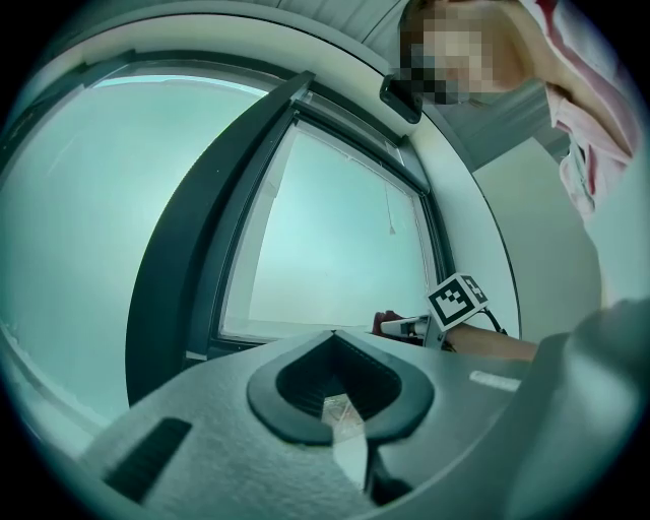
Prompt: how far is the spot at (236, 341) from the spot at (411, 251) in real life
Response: 718 millimeters.

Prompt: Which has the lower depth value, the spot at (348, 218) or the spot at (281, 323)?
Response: The spot at (281, 323).

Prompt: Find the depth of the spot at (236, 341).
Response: 223 millimeters.

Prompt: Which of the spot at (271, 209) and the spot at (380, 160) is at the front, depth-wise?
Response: The spot at (271, 209).

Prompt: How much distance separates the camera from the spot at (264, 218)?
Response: 366 millimeters.

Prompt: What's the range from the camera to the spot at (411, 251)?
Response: 658 millimeters.

